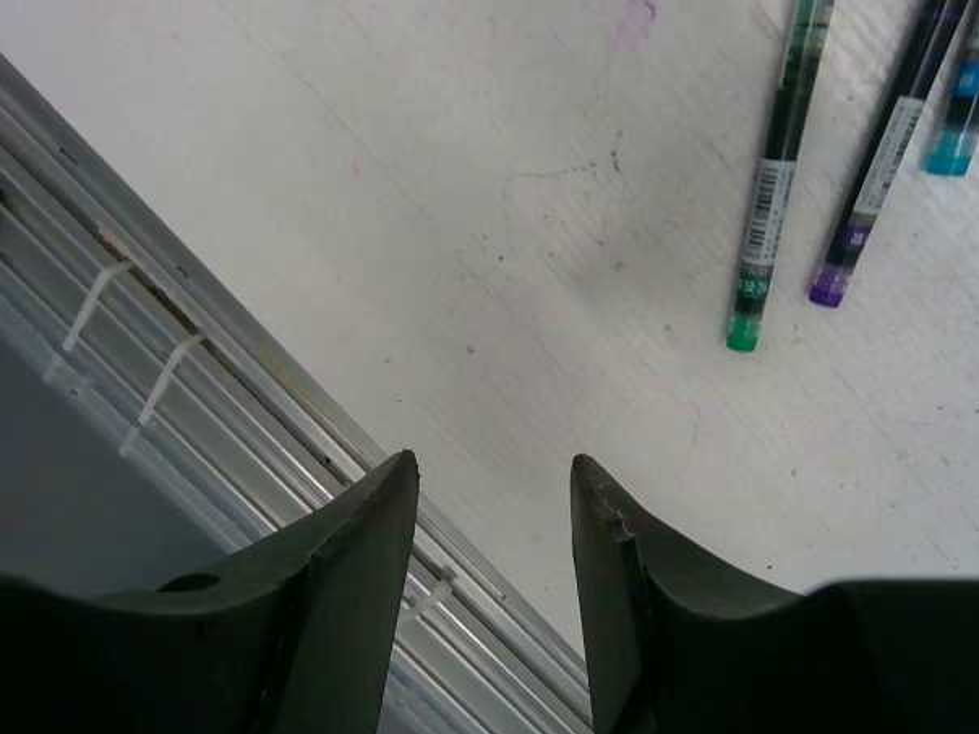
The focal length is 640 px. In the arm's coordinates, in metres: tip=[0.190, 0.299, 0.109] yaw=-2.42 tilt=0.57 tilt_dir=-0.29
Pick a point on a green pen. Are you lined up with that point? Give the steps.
Green pen: pixel (807, 31)
Going straight down, the gripper lands at: (584, 348)
Gap right in the image ~ 0.058 m
Gap up in the image ~ 0.097 m
Image right, in the arm's axes = (cos(yaw), sin(yaw)) = (cos(-2.42), sin(-2.42)) = (-0.751, -0.661)
Image up, in the arm's axes = (-sin(yaw), cos(yaw)) = (0.661, -0.751)
Move = gap right * image right + gap up * image up = 0.058 * (-0.751, -0.661) + 0.097 * (0.661, -0.751) = (0.021, -0.111) m
Goal = tip + move = (0.190, 0.299) + (0.021, -0.111) = (0.211, 0.188) m
Distance to move = sqrt(0.021**2 + (-0.111)**2) = 0.113 m
Lined up (within 0.02 m)? 0.113 >= 0.02, so no
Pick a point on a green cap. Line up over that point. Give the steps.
Green cap: pixel (743, 332)
Going straight down, the gripper lands at: (584, 348)
Gap right in the image ~ 0.053 m
Gap up in the image ~ 0.013 m
Image right, in the arm's axes = (cos(yaw), sin(yaw)) = (cos(-2.42), sin(-2.42)) = (-0.751, -0.661)
Image up, in the arm's axes = (-sin(yaw), cos(yaw)) = (0.661, -0.751)
Move = gap right * image right + gap up * image up = 0.053 * (-0.751, -0.661) + 0.013 * (0.661, -0.751) = (-0.031, -0.045) m
Goal = tip + move = (0.190, 0.299) + (-0.031, -0.045) = (0.159, 0.254) m
Distance to move = sqrt((-0.031)**2 + (-0.045)**2) = 0.055 m
Lined up already (within 0.02 m)? 0.055 >= 0.02, so no
